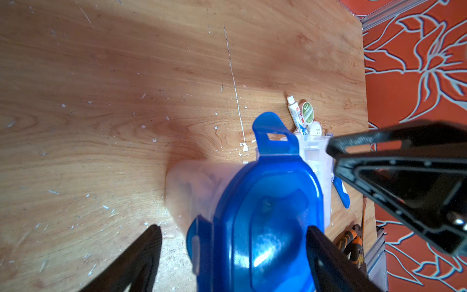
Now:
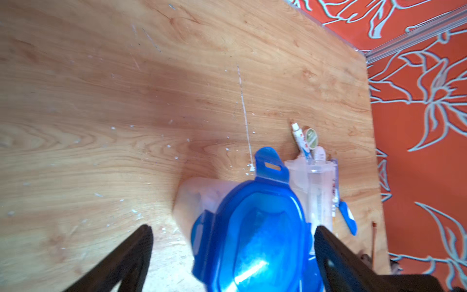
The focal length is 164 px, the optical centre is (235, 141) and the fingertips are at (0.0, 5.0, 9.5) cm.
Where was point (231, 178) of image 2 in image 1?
[223, 161]
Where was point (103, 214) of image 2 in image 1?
[64, 215]
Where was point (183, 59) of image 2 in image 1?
[153, 15]
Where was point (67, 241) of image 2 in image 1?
[17, 252]
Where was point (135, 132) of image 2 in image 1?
[96, 110]
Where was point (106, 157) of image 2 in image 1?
[58, 143]
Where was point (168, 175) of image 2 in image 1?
[145, 161]
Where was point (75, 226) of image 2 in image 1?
[25, 233]
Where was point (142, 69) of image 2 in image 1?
[96, 26]
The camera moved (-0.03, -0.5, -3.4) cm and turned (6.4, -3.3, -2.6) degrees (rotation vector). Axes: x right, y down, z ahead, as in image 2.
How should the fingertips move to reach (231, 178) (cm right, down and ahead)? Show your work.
In image 1: (223, 161)
Lens distortion: small
Corrected for the turn = (223, 161) rotated by (-6.4, 3.3, 2.6) degrees = (231, 179)
Parallax in y = 179 - 178 = 1 px, too small to triangulate
Depth by eye ≈ 26.3 cm
Right of the camera ≈ -0.7 cm
Down from the camera ≈ 5.7 cm
From the fingertips = (right, down, depth) - fingertips = (-0.7, 5.7, 26.3) - (0.0, 5.0, 9.5) = (-0.7, 0.7, 16.8) cm
Would the fingertips close on that exact spot? no
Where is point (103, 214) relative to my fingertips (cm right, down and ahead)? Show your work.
In image 1: (64, 215)
Lens distortion: small
Corrected for the turn = (64, 215) rotated by (-6.4, 3.3, 2.6) degrees = (71, 225)
Parallax in x = 71 - 103 = -32 px
Pixels from centre = 71 - 235 = -164 px
Depth = (focal length × move right - pixels from centre × move ahead) / parallax = (164 × (-0.03) - (-164) × (-3.4)) / (-32) = (-4.92 - 557.6) / (-32) = -562.52 / (-32) = 17.6 cm
Right of the camera ≈ -14.3 cm
Down from the camera ≈ 7.4 cm
From the fingertips = (right, down, depth) - fingertips = (-14.3, 7.4, 17.6) - (0.0, 5.0, 9.5) = (-14.3, 2.4, 8.1) cm
Would the fingertips close on that exact spot? no
